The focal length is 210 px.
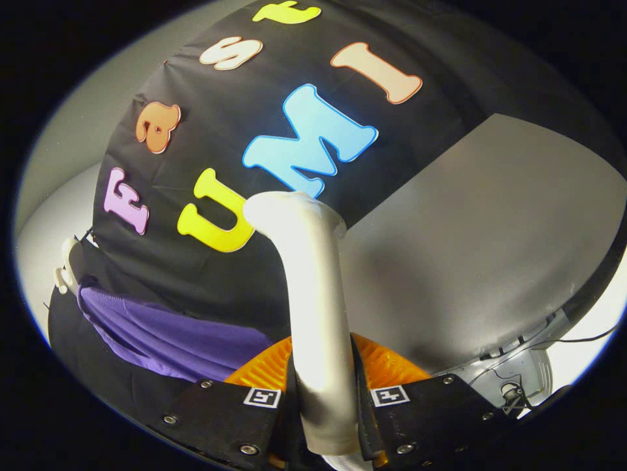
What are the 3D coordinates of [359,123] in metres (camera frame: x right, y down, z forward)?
(0.130, -0.379, 0.543)

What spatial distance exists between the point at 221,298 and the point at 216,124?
0.876 m

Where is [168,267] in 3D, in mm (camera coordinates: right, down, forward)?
(-705, 166, 858)

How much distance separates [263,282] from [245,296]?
15.5cm

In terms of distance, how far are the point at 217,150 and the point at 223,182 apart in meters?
0.126

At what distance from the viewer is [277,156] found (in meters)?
0.611

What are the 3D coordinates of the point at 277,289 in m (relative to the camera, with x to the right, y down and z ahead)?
(-0.164, 0.275, 0.921)

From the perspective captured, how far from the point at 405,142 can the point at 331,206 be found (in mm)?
345

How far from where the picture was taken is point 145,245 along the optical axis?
802 millimetres

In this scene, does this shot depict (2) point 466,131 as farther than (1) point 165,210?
No

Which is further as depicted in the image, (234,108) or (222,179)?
(222,179)

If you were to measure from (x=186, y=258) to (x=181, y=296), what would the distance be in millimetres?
260

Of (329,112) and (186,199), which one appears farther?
(186,199)

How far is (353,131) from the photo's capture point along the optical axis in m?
0.557

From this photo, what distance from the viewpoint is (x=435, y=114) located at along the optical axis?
1.629 ft

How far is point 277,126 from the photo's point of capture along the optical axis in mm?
558

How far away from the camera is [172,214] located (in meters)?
0.728

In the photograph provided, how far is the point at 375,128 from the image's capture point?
0.547 meters

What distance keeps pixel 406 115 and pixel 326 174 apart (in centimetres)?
34.2

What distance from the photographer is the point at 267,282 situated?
0.900 metres

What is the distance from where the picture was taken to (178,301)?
90.6cm
